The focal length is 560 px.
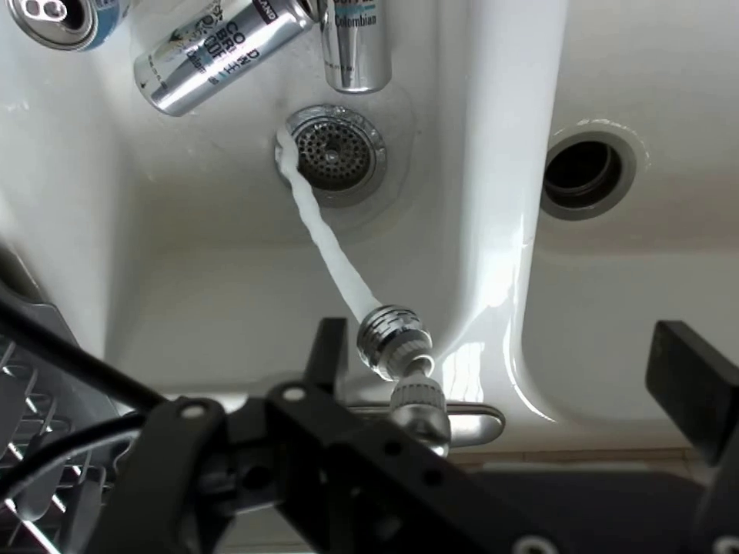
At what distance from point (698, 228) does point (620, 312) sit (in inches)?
6.26

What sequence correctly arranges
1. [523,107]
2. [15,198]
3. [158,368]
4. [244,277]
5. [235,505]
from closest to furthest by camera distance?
[235,505] → [523,107] → [15,198] → [158,368] → [244,277]

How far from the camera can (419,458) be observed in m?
0.09

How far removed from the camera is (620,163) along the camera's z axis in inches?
25.21

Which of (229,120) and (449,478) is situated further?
(229,120)

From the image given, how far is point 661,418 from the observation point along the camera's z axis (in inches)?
20.68

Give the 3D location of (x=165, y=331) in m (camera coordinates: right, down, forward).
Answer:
(-0.196, 0.052, 0.551)

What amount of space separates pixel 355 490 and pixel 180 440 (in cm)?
3.2

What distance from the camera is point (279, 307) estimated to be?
57.7cm

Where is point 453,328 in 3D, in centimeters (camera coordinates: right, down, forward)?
(6.7, 4.1, 44.9)

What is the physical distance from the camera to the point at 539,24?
306mm

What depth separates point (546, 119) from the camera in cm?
34.5

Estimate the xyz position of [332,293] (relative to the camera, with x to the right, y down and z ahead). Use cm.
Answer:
(-3.9, 1.7, 59.0)

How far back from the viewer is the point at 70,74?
18.56 inches

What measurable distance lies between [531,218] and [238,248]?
36.2 centimetres

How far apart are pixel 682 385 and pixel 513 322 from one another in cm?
30.6

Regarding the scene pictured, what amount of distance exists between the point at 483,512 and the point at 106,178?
524mm

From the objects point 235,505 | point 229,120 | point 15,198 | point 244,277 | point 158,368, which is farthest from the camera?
point 244,277

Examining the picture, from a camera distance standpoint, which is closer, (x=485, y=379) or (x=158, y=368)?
(x=485, y=379)

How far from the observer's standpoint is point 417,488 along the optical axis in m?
0.08

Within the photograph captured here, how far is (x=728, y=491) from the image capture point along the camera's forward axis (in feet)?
0.26

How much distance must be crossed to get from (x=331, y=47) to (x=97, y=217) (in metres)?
0.25

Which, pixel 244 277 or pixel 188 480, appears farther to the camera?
pixel 244 277
